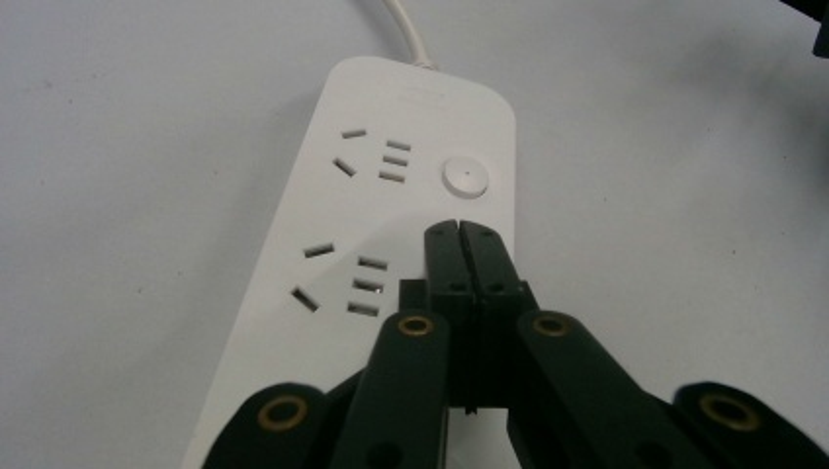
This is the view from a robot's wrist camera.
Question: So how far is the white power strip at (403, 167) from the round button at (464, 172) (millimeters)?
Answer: Approximately 19 mm.

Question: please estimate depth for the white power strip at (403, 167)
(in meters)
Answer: Approximately 0.129 m.

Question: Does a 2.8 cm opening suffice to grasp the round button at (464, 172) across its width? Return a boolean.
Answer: True

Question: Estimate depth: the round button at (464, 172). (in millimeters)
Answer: Approximately 130 mm.

